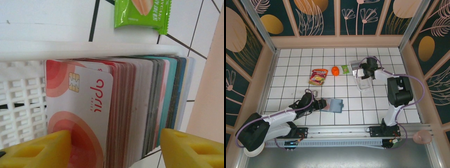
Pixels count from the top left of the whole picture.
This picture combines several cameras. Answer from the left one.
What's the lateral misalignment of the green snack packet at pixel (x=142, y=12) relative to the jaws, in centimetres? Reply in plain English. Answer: Lining my fingers up with the green snack packet at pixel (x=142, y=12) takes a sideways move of 2.7 centimetres right.
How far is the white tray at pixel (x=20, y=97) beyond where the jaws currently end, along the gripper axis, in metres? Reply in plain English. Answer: Counting only the direction the gripper points, the white tray at pixel (x=20, y=97) is ahead of the jaw tips by 0.012 metres.
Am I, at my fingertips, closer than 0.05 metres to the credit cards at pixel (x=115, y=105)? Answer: yes
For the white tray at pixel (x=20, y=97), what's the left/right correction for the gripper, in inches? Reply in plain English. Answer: Centering the tool tip on the white tray at pixel (x=20, y=97) calls for a sideways translation of 2.5 inches left.
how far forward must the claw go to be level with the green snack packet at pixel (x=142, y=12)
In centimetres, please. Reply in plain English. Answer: The axial distance from the jaws to the green snack packet at pixel (x=142, y=12) is 8.4 centimetres.
